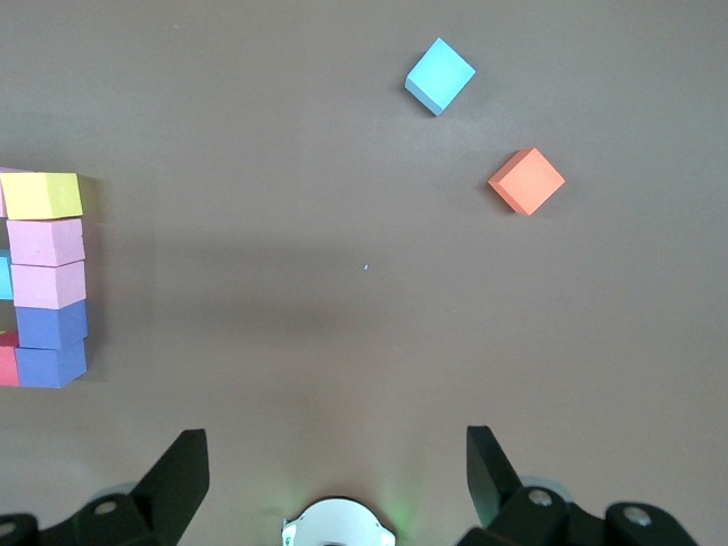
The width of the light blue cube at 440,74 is 6.0 cm.
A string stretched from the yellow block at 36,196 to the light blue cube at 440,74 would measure 54.2 cm.
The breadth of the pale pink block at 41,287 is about 5.6 cm.
